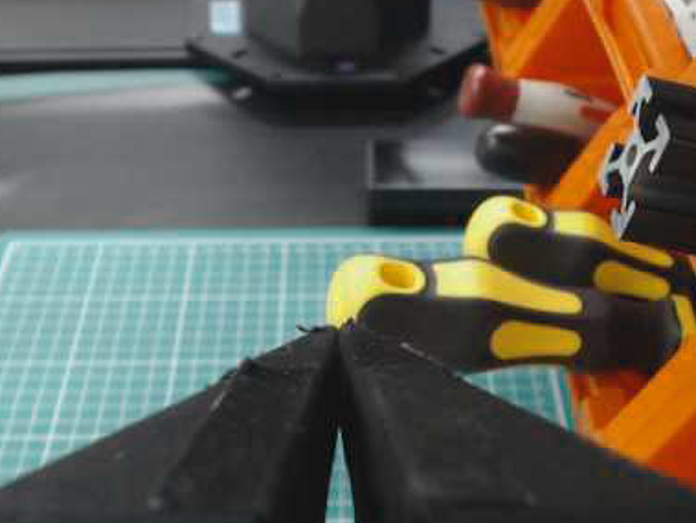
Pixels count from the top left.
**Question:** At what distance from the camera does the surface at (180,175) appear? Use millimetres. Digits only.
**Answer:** 631

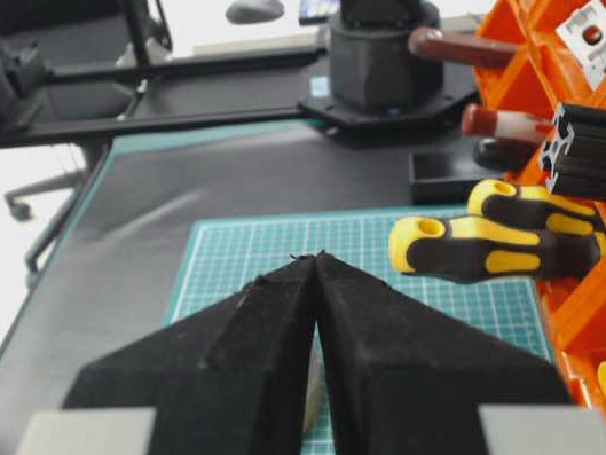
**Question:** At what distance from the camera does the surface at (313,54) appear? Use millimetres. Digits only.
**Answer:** 885

